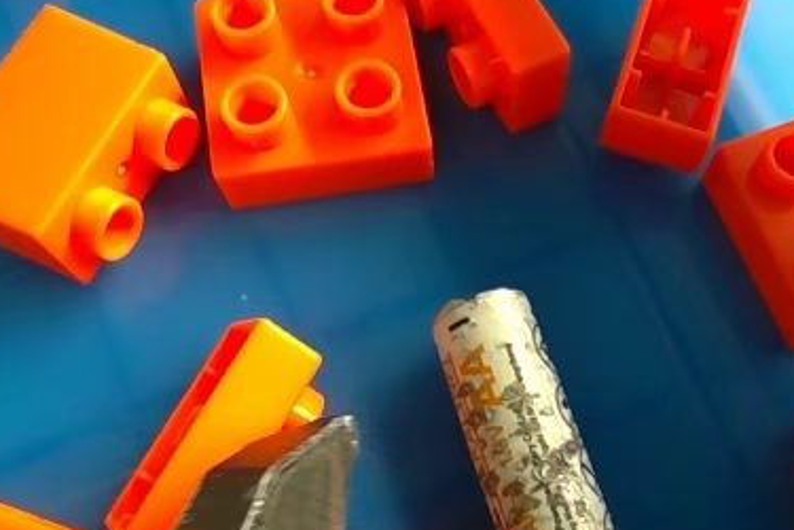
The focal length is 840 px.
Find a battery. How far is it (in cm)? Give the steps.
Position in the image: (549, 509)
Endpoints: (485, 495), (587, 459)
Size in pixels = √((587 − 485)² + (495 − 459)²) = 108 px
True size ≈ 1.3 cm
Distance = focal length × true size ÷ size in pixels = 840 × 1.3 ÷ 108 = 10.1 cm
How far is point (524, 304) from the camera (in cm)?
11.0
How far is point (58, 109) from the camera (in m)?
0.11
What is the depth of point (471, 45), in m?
0.12
